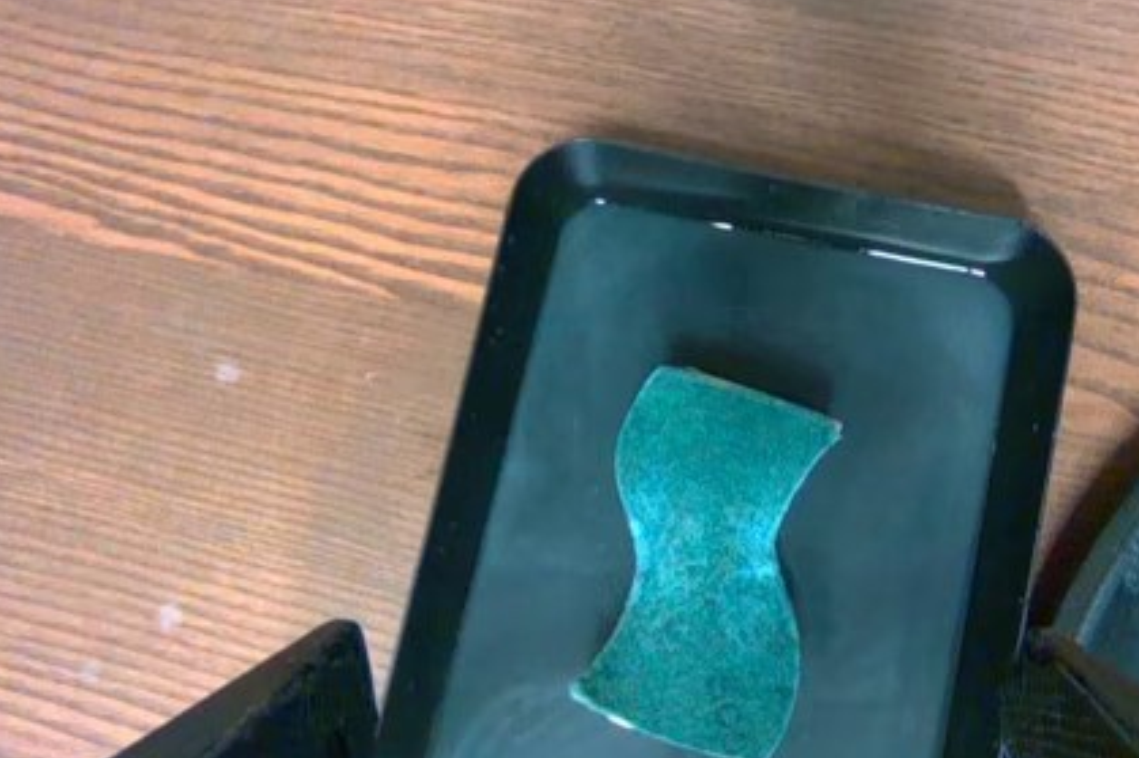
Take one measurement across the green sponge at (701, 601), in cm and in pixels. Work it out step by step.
Real size ≈ 11.4 cm
Edges: (676, 744), (739, 385)
Size in pixels = √((739 − 676)² + (744 − 385)²) = 364 px
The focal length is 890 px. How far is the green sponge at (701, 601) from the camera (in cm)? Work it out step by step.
Depth = focal length × real size / size in pixels = 890 × 11.4 / 364 = 27.9 cm
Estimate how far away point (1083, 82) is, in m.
0.336
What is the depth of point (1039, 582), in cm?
30.7
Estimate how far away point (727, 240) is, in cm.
33.2
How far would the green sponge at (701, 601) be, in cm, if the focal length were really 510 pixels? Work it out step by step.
Depth = focal length × real size / size in pixels = 510 × 11.4 / 364 = 16.0 cm
